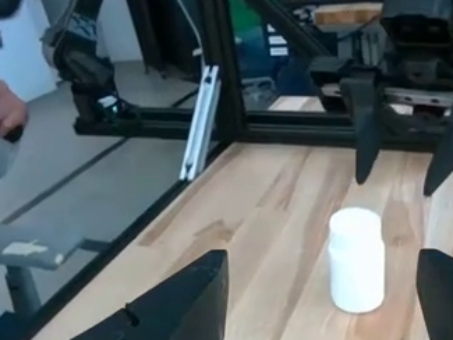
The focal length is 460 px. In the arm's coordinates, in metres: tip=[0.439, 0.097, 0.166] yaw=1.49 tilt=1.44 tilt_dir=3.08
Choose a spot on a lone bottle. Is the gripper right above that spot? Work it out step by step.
Lone bottle: pixel (356, 258)
Going straight down, the gripper lands: below the image
Gap right in the image ≈ 0.018 m
Gap up in the image ≈ 0.167 m
Image right, in the arm's axes = (cos(yaw), sin(yaw)) = (cos(1.49), sin(1.49)) = (0.081, 0.997)
Image up, in the arm's axes = (-sin(yaw), cos(yaw)) = (-0.997, 0.081)
Move = gap right × image right + gap up × image up = 0.018 × (0.081, 0.997) + 0.167 × (-0.997, 0.081) = (-0.165, 0.031) m
New position = tip + move = (0.439, 0.097) + (-0.165, 0.031) = (0.274, 0.128) m
Distance to move = √((-0.165)² + 0.031²) = 0.168 m
Lined up (within 0.02 m)? 0.168 ≥ 0.02, so no
